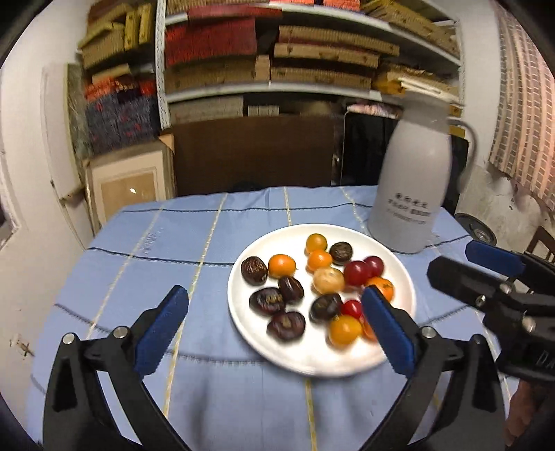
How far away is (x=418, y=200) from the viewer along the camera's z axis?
0.30 metres

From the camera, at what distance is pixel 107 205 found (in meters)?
0.96

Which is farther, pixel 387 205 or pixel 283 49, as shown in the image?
pixel 283 49

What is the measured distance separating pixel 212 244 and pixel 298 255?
160 mm

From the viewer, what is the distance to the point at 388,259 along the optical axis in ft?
0.99

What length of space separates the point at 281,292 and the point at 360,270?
4.34 inches

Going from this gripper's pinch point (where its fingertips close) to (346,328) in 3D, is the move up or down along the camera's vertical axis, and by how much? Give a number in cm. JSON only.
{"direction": "down", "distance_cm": 7.3}

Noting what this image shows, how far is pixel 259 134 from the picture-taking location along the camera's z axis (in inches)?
38.38

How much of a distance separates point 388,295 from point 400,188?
0.605 feet

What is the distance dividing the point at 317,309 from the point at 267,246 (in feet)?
0.46

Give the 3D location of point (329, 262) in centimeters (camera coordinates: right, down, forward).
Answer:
(8.0, 4.9, 30.1)

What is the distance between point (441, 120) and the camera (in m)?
0.23

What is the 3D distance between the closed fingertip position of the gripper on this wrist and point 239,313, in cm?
13.0

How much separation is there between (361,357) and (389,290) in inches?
3.61

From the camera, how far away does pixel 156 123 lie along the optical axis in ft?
3.11

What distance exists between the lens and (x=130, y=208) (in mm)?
499

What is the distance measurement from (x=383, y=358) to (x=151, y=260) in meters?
0.39

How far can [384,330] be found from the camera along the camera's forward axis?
0.08 m

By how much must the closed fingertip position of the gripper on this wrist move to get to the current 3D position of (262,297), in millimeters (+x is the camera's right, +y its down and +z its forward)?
(-14, 50, 123)

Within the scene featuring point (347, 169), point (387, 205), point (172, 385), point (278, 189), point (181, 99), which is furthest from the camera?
point (347, 169)

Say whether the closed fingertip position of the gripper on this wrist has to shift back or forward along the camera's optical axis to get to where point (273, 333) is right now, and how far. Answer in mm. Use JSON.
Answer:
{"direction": "forward", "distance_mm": 89}

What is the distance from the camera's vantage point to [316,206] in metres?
0.49

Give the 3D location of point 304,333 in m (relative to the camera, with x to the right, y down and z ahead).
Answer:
(0.037, 0.127, 0.235)

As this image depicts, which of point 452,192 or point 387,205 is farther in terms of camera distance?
point 452,192

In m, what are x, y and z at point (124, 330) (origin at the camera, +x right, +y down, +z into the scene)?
(-0.060, 0.041, 0.063)

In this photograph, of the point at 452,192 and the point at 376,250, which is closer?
the point at 376,250

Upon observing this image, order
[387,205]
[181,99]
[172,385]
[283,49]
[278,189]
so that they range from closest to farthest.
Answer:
[172,385] → [387,205] → [278,189] → [283,49] → [181,99]
